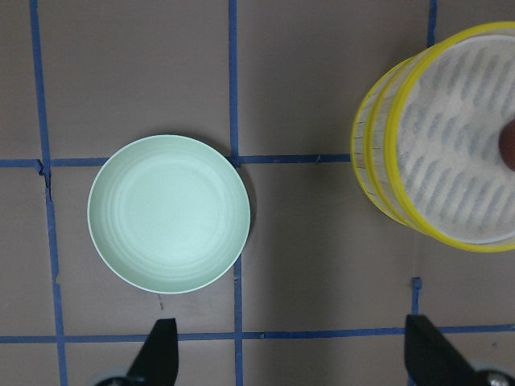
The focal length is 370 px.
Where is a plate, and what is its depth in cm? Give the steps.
Location: (168, 214)
Endpoints: (87, 214), (249, 214)
Size in pixels = 249 - 87 = 162 px
Actual size ≈ 20.3 cm
Depth = focal length × actual size / size in pixels = 370 × 20.3 / 162 = 46.4 cm
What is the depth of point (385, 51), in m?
0.470
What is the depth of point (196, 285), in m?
0.480
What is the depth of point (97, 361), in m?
0.516
